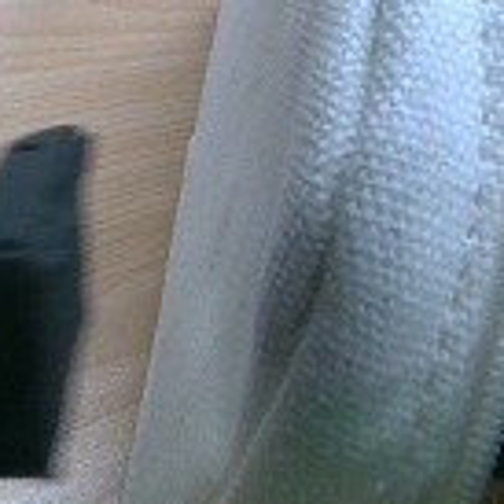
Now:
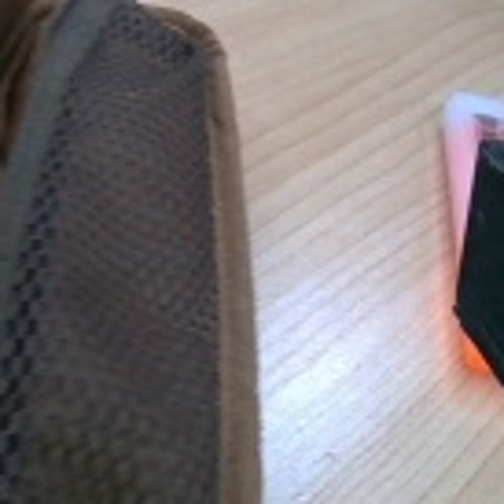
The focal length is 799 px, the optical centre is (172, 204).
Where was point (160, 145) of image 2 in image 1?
out of view
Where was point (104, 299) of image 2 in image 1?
out of view
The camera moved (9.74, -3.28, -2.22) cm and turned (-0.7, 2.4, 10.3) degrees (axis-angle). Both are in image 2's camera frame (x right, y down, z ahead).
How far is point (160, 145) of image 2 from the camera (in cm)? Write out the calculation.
Same point in image 1: out of view, so can't triangulate
Estimated depth ~ 20.6 cm
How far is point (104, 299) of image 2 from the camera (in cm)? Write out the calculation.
Same point in image 1: out of view, so can't triangulate
Estimated depth ~ 16.7 cm
